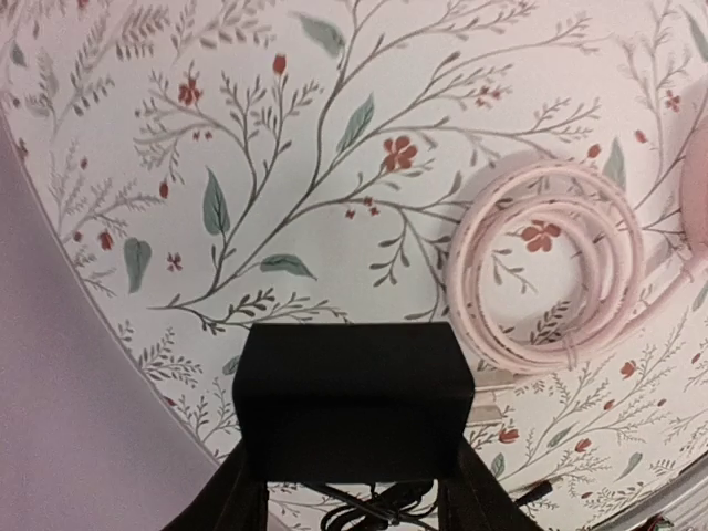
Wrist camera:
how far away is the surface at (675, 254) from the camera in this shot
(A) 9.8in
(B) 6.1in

(B)

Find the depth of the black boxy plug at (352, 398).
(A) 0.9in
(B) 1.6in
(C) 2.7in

(C)

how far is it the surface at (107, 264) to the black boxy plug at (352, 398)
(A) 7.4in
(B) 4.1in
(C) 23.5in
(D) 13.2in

(A)

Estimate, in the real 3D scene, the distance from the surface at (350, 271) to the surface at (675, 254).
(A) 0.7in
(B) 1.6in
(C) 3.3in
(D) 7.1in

(D)

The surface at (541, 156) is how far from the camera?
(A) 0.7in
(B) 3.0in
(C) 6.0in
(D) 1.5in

(C)

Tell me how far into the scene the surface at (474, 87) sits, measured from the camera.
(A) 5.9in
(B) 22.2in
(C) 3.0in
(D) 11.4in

(A)

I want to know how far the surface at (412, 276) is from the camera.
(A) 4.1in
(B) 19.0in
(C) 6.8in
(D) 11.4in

(C)

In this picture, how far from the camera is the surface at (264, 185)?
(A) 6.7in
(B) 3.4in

(A)

